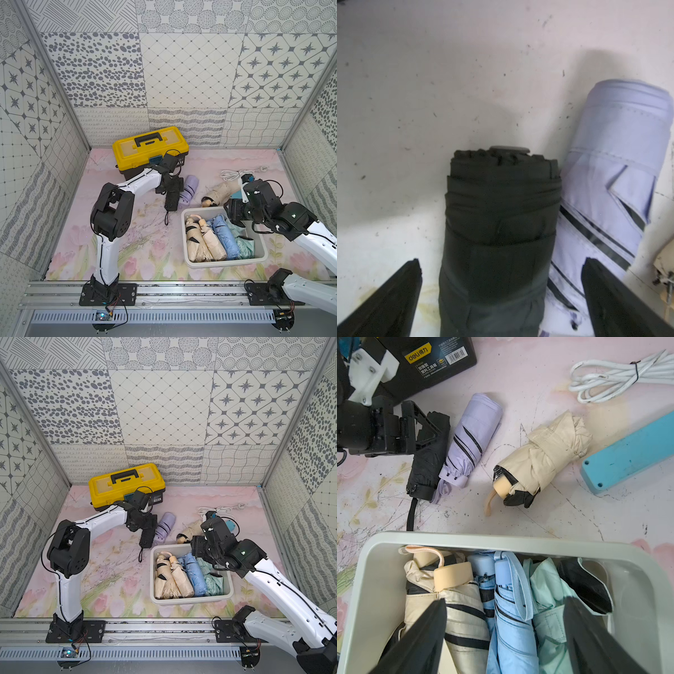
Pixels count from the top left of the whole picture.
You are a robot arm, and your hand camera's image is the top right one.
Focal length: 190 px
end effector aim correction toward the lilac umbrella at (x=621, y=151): 7 cm right, then 4 cm up
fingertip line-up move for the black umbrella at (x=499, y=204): 0 cm left, then 3 cm up
